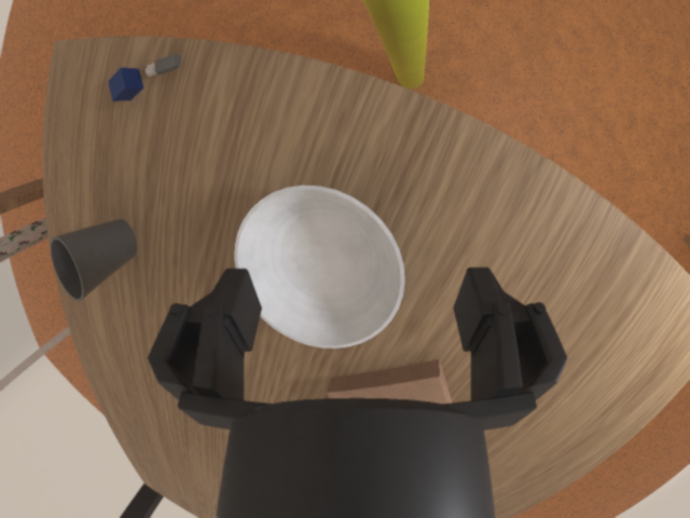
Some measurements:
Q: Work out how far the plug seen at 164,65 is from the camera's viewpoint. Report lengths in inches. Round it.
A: 8
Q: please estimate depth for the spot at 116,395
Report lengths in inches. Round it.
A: 22
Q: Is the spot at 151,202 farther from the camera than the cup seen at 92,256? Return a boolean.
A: true
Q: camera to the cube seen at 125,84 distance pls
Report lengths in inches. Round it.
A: 8
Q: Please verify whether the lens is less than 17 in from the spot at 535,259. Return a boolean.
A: true
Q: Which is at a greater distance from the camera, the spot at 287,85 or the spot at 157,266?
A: spot at 157,266
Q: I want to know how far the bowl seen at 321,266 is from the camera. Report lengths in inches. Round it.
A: 10
